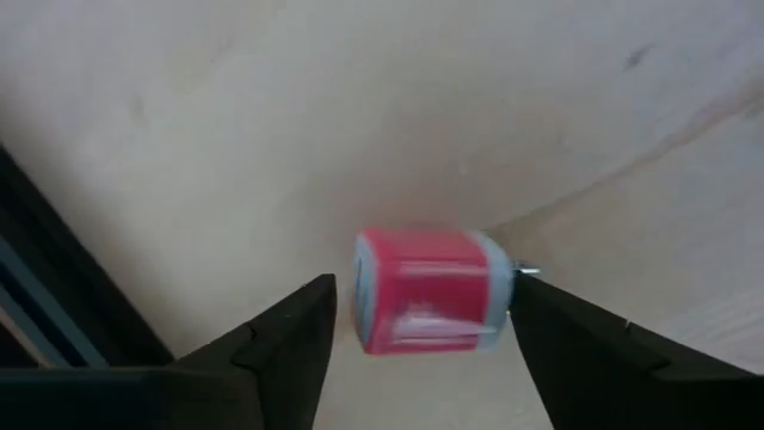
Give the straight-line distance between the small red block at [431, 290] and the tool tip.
1.7 centimetres.
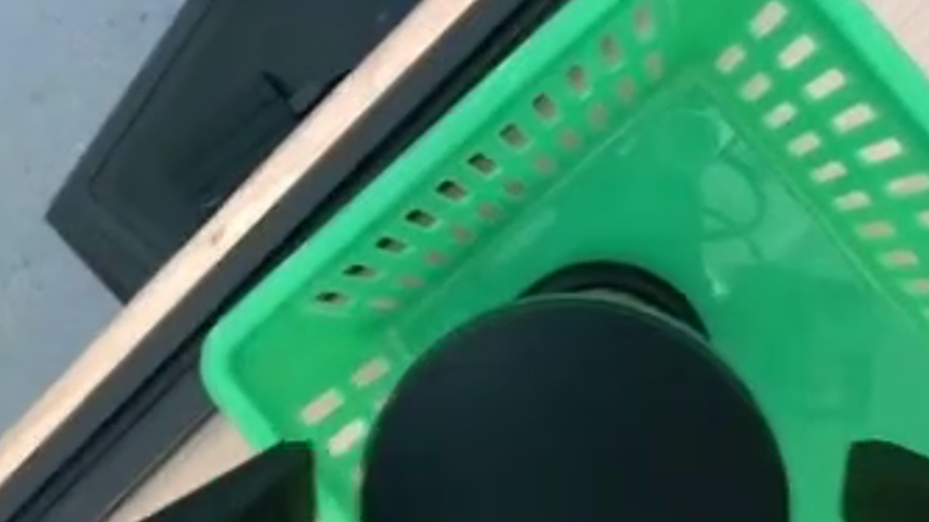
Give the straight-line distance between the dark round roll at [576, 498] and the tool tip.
1.3 centimetres.
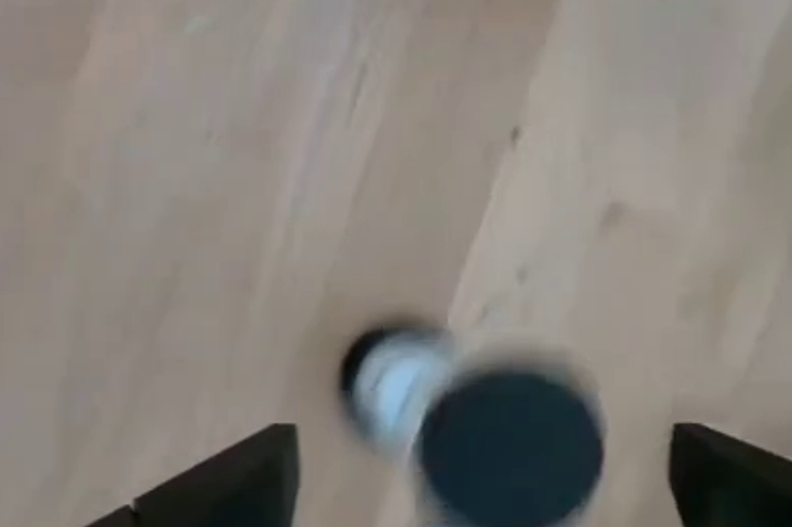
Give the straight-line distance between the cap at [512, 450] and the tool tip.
4.0 centimetres.
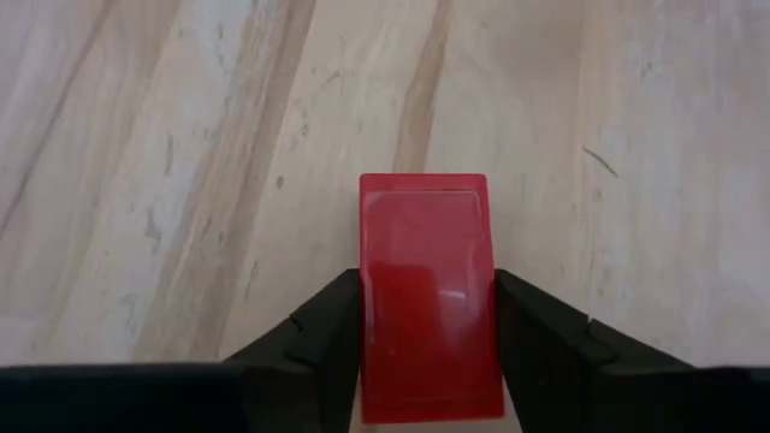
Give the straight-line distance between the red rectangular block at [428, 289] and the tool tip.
1.4 centimetres.
